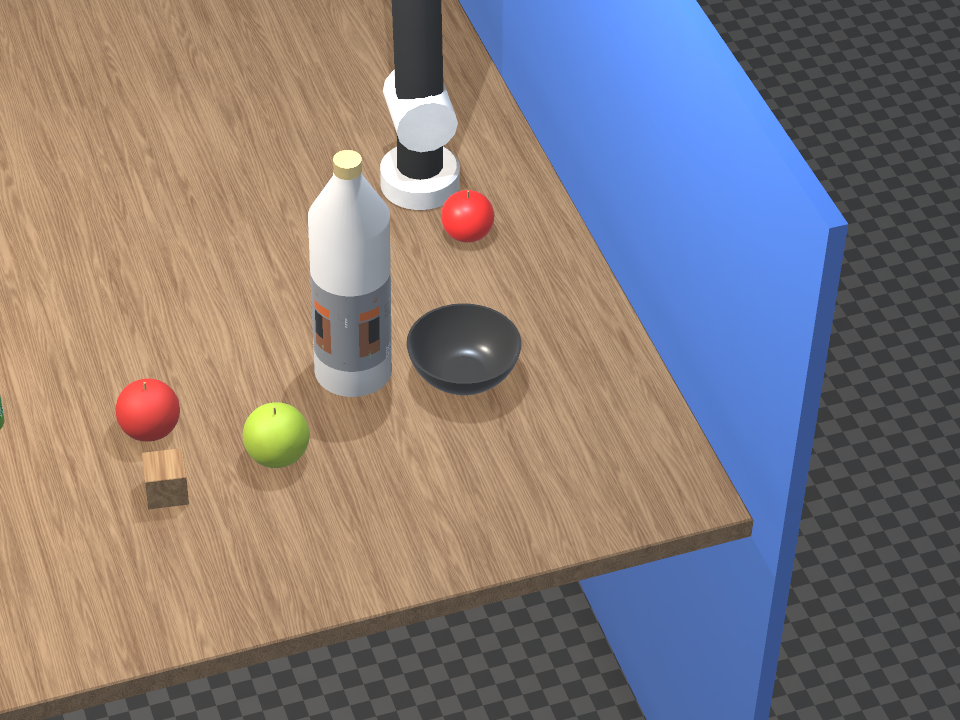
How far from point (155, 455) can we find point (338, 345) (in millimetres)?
238

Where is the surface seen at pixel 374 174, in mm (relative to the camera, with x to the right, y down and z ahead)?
(-130, -229, 3049)

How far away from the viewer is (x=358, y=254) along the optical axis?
262.4 cm

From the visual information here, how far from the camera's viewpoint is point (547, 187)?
3.037 m

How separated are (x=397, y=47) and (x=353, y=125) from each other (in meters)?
0.269

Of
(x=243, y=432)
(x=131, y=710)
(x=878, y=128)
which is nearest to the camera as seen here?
(x=243, y=432)

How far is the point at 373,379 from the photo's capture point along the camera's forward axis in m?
2.765

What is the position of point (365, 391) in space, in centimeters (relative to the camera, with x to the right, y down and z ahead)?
(-12.9, 3.5, 277.2)

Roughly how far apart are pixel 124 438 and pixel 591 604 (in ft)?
3.157

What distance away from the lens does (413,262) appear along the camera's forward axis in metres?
2.935

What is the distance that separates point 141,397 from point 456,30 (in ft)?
2.702

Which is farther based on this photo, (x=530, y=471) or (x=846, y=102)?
(x=846, y=102)

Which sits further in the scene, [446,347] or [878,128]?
[878,128]

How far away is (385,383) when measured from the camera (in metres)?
2.788

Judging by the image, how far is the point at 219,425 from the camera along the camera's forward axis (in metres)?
2.739

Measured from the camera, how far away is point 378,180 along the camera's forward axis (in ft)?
9.977

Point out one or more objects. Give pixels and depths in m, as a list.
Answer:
- cube (165, 478): 2.621 m
- bowl (464, 348): 2.823 m

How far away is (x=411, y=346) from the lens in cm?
277.6
